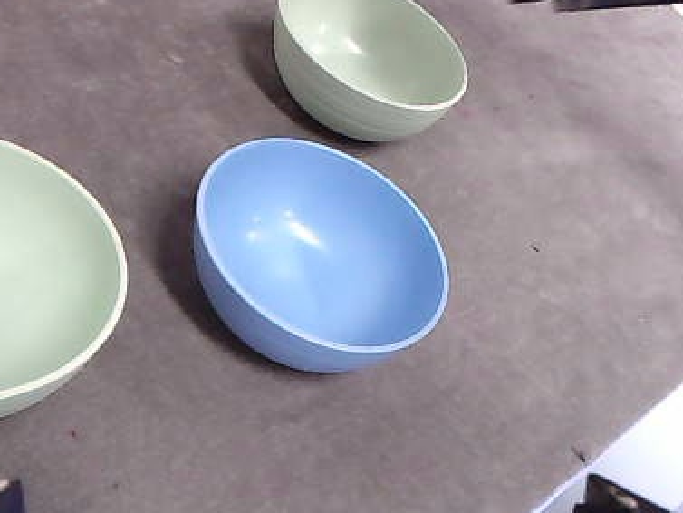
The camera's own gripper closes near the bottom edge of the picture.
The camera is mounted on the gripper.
(1) What lateral offset do the fingertips have to make up to be aligned with the blue ribbed bowl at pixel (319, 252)?
Solution: Probably 1.0 cm to the right.
(2) Robot, how far forward along the gripper's axis is the blue ribbed bowl from your fingertips?
Solution: Still 34.8 cm.
